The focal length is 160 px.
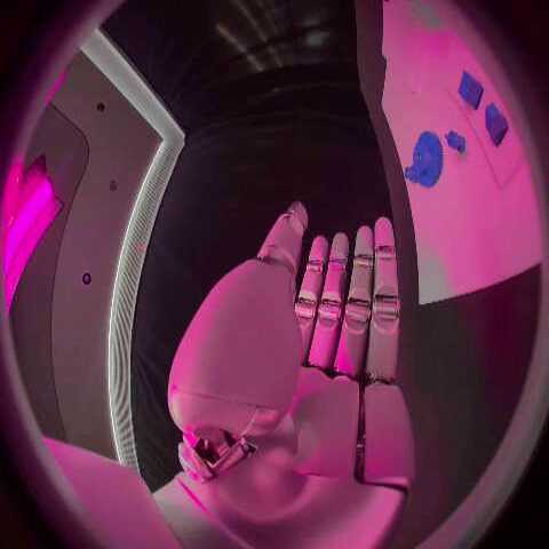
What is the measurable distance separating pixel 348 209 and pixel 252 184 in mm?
538

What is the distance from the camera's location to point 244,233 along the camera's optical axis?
0.784m

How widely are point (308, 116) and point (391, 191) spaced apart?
0.858m

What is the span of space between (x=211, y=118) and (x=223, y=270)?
51.87 inches

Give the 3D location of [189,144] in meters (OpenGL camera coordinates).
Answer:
(-0.930, 1.103, -1.259)

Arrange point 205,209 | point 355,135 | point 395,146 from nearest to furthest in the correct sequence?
point 395,146 → point 355,135 → point 205,209

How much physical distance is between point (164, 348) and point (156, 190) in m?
1.236

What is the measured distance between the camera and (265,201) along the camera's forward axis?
77.2 centimetres

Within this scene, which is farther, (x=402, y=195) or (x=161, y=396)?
(x=161, y=396)

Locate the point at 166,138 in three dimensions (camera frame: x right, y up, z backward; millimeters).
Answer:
(-1204, 1181, -1171)

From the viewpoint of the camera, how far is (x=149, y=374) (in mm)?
921

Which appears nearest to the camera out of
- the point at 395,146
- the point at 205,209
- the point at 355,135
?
the point at 395,146

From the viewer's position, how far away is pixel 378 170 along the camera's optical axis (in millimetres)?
588

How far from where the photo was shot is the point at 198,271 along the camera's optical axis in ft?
2.818

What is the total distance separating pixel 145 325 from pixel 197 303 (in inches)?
28.89

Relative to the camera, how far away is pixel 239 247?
0.780 meters

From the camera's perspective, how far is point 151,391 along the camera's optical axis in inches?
34.53

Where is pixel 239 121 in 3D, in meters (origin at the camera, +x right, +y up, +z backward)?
(-0.308, 1.011, -1.016)

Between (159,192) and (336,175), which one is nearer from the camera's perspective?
(336,175)

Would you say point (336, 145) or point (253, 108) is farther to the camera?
point (253, 108)

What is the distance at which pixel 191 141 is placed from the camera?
1.258m

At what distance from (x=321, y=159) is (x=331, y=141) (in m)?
0.128

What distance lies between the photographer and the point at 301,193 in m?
0.710
